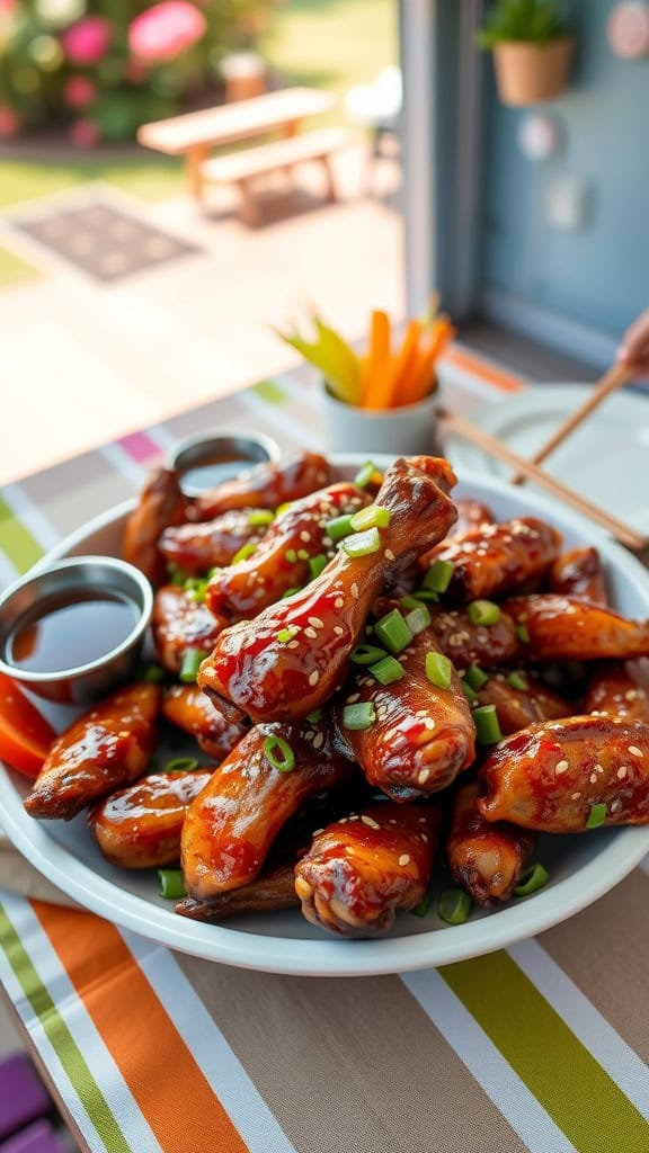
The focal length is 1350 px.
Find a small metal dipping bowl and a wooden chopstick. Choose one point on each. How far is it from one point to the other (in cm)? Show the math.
Small metal dipping bowl: pixel (222, 450), depth ≈ 77.3 cm
Wooden chopstick: pixel (542, 479), depth ≈ 74.7 cm
Offset across the image ≈ 18.0 cm
Depth offset = 77.3 - 74.7 = 2.6 cm
Straight-line distance = √(offset across the image² + depth offset²) = √(18.0² + 2.6²) = 18.2 cm
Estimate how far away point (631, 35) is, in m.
0.98
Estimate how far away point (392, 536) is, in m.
0.58
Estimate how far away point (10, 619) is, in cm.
66.4
